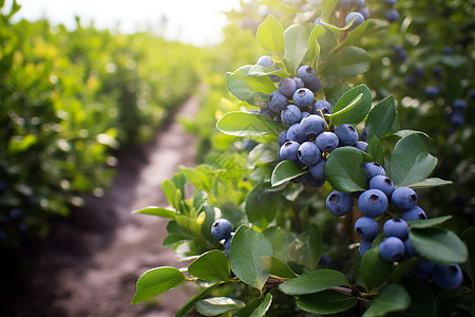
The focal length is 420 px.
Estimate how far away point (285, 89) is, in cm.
26.8
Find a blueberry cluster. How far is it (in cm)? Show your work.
Position in the image: (223, 232)
Opposite edges: (219, 219), (228, 255)
Size in the image = sqrt((228 - 219)^2 + (255 - 219)^2) = 37 px
Real size: about 2.5 cm
Depth = focal length * real size / size in the image = 420 * 2.5 / 37 = 28.4 cm
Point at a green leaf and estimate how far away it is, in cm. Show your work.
Position in the image: (315, 282)
Opposite edges: (279, 288), (346, 277)
Size in the image = sqrt((346 - 279)^2 + (288 - 277)^2) = 68 px
Real size: about 3.6 cm
Depth = focal length * real size / size in the image = 420 * 3.6 / 68 = 22.2 cm
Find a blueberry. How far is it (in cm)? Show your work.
Position in the image: (339, 203)
Opposite edges: (326, 201), (352, 205)
Size in the image = sqrt((352 - 326)^2 + (205 - 201)^2) = 26 px
Real size: about 1.5 cm
Depth = focal length * real size / size in the image = 420 * 1.5 / 26 = 24.2 cm
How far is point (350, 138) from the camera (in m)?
0.246
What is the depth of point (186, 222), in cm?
28.5
